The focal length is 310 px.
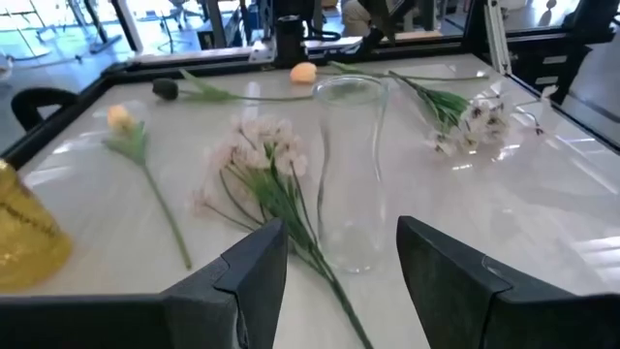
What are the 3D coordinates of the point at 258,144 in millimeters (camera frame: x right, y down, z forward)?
(-60, -36, 344)

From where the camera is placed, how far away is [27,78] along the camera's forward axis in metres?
3.077

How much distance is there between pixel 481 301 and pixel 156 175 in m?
0.399

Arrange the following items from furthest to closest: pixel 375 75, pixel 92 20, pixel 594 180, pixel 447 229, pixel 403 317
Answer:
pixel 92 20, pixel 375 75, pixel 594 180, pixel 447 229, pixel 403 317

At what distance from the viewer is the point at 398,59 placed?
0.657 meters

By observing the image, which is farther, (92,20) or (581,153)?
(92,20)

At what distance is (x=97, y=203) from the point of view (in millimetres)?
354

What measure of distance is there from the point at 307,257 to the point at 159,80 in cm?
44.6

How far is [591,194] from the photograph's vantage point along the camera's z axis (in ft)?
1.039

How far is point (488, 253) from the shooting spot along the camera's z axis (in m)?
0.271

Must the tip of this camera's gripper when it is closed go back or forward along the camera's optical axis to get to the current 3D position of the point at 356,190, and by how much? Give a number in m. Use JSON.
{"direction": "forward", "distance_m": 0.120}

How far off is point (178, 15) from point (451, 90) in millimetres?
3976

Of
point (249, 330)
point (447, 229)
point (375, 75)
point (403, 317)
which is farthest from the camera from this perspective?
point (375, 75)

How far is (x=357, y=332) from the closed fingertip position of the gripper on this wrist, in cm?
14.9

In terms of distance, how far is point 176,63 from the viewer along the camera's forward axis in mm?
664

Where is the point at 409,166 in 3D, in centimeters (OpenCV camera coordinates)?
(11.4, -1.3, 37.3)

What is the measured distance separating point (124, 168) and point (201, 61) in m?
0.352

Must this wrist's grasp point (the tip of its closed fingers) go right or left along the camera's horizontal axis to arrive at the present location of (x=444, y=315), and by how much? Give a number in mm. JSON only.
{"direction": "right", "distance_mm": 22}

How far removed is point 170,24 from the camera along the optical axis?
3.650m

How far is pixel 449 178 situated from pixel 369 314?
0.189 metres

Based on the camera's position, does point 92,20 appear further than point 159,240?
Yes

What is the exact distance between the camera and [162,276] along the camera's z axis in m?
0.272

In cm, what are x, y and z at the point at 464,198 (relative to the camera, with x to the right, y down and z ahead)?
(15.7, 2.1, 32.5)

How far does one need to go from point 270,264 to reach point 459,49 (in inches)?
28.41

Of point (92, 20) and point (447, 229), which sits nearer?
point (447, 229)

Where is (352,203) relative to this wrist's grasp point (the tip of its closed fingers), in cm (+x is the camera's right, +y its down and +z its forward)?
(2.0, 0.0, 12.9)

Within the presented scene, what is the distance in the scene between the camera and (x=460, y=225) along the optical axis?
297 millimetres
